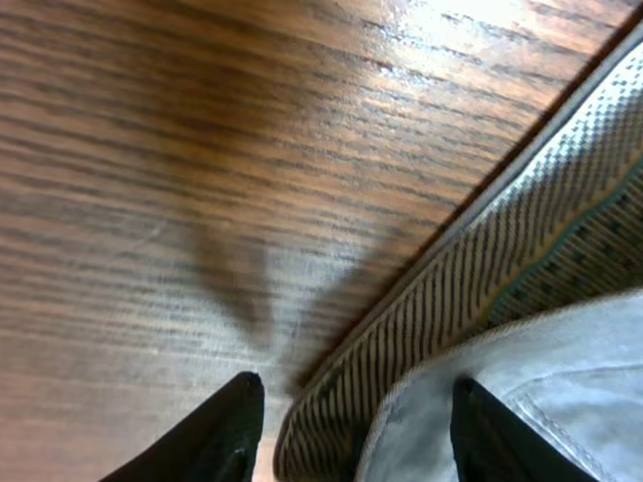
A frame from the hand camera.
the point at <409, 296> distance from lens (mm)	98
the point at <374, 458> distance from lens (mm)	112
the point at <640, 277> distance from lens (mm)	97
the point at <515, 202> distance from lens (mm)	88
